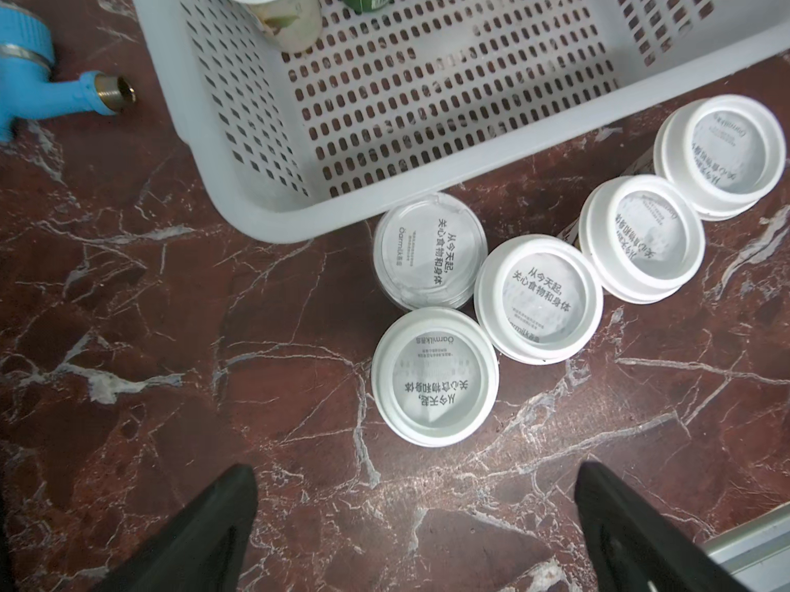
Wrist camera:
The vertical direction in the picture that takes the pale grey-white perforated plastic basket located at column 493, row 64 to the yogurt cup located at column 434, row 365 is down.
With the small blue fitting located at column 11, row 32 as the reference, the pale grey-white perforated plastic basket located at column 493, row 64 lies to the right in the picture.
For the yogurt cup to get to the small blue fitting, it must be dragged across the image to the left.
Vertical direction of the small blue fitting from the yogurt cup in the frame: up
